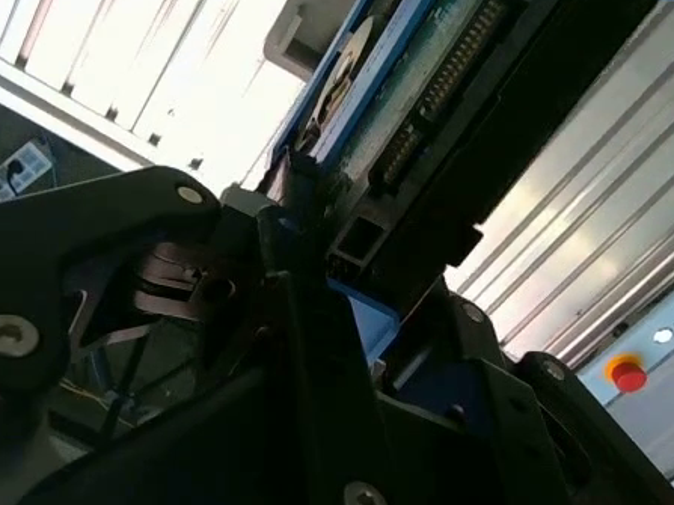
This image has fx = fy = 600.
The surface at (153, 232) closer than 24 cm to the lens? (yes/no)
yes
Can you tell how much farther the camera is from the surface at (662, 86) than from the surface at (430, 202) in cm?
38.1 cm
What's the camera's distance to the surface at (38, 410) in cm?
6.7 cm
